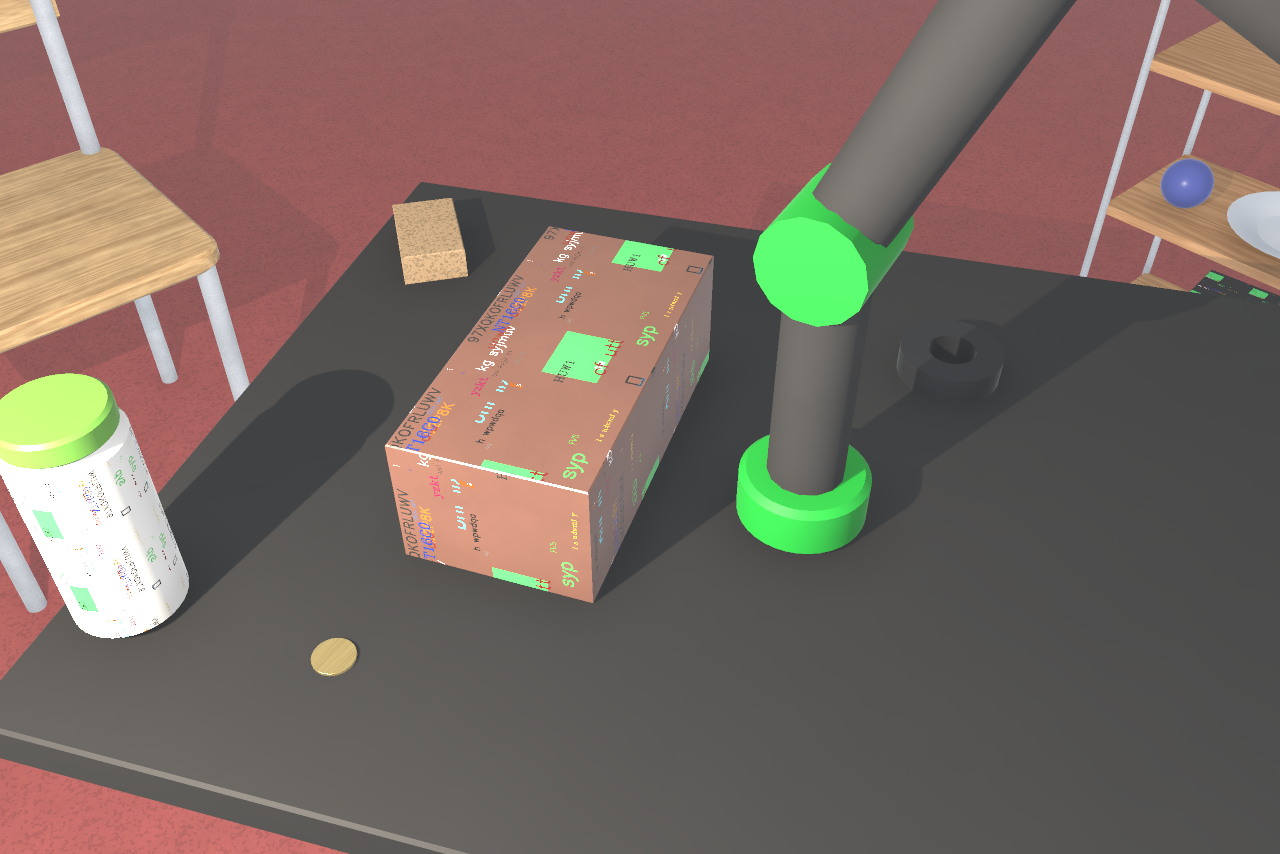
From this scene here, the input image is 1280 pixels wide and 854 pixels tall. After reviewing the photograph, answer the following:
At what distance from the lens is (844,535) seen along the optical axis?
26.02 inches

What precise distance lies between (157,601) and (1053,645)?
1.569ft

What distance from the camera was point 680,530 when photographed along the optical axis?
2.237 ft

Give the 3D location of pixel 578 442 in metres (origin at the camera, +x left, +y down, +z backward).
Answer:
(0.033, 0.008, -0.612)

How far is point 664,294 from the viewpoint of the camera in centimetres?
71.5

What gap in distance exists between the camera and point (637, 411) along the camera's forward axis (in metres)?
0.643

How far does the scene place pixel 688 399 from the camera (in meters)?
0.768

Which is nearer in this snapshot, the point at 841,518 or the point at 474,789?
the point at 474,789

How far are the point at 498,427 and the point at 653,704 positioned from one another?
0.548 feet

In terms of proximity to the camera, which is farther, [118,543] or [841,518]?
[841,518]

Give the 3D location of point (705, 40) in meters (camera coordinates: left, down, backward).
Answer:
(-0.185, -1.093, -3.264)

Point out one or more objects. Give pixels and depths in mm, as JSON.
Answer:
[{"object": "box", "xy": [429, 241], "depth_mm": 876}, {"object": "coin", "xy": [334, 657], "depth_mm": 610}]

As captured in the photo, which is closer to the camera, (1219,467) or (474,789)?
(474,789)

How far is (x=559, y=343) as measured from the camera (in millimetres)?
678

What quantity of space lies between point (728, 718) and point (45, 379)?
0.377 meters

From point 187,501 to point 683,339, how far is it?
12.51 inches

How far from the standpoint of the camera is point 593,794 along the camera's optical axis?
55.1 cm

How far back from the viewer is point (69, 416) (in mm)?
545
